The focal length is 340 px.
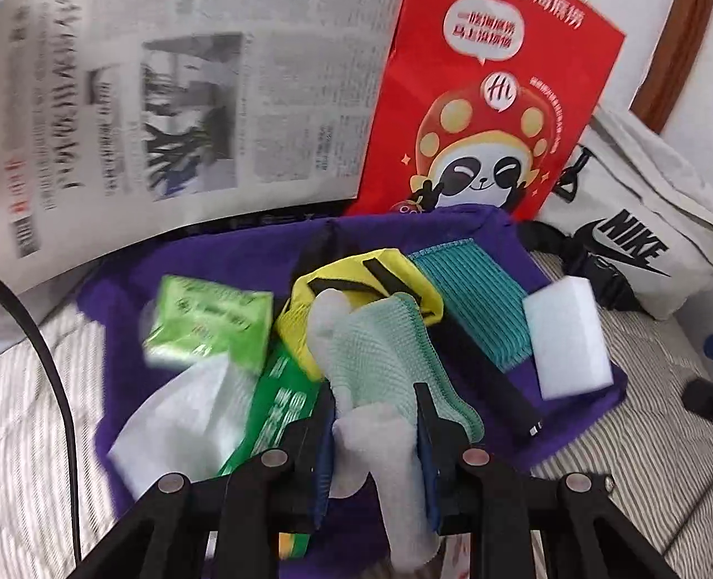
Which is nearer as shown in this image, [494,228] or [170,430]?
[170,430]

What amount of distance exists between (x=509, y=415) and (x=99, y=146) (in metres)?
0.306

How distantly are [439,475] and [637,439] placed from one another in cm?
28.7

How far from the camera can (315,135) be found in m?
0.212

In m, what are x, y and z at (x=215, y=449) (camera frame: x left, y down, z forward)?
(0.070, 0.078, 0.145)

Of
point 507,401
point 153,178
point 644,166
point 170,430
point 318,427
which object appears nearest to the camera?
point 318,427

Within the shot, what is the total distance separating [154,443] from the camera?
0.127 meters

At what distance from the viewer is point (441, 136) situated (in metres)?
0.243

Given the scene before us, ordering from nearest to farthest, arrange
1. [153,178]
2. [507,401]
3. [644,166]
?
[153,178], [507,401], [644,166]

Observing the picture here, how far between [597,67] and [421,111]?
0.641 ft

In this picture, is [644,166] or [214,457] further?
[644,166]

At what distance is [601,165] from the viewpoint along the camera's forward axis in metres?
0.286

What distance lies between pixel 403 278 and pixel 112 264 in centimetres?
19.8

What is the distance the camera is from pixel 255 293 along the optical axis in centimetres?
20.6

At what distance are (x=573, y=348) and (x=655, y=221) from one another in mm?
246

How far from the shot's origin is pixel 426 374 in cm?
11.0

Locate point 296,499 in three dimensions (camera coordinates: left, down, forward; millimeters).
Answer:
(14, 46, 65)

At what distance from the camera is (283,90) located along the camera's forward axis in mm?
182

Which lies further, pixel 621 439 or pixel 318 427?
pixel 621 439

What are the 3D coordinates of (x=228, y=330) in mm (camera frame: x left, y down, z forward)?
(71, 22, 179)

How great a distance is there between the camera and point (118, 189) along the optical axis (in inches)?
6.49

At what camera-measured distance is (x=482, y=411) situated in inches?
8.06

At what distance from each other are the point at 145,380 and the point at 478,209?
29.6 cm
